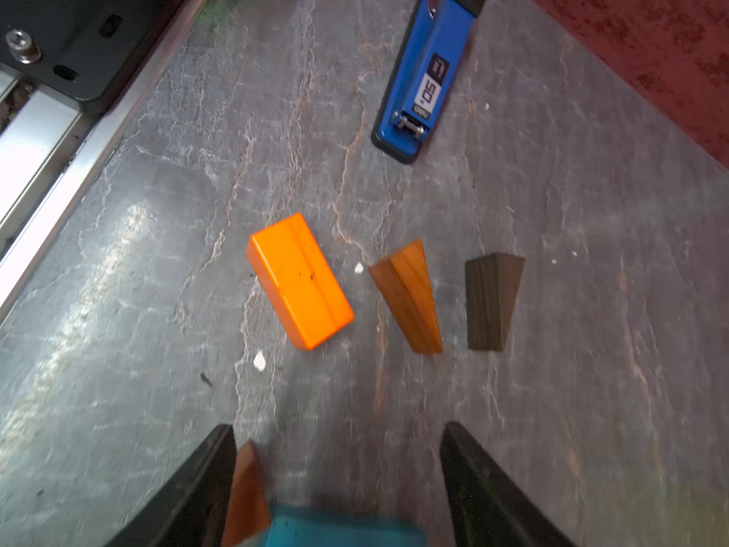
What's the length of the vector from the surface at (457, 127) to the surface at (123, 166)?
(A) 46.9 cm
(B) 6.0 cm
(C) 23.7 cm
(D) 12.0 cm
C

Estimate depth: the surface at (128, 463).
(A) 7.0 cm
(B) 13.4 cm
B

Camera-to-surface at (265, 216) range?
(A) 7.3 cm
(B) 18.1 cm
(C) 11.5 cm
B

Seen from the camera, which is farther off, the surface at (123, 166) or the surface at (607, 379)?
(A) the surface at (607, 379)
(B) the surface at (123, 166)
A

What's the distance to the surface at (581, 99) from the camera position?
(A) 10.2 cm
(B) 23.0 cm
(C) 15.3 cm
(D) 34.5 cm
D

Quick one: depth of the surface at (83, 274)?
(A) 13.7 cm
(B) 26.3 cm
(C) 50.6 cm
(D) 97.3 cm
A

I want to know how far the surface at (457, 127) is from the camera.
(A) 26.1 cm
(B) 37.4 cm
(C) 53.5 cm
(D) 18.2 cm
A

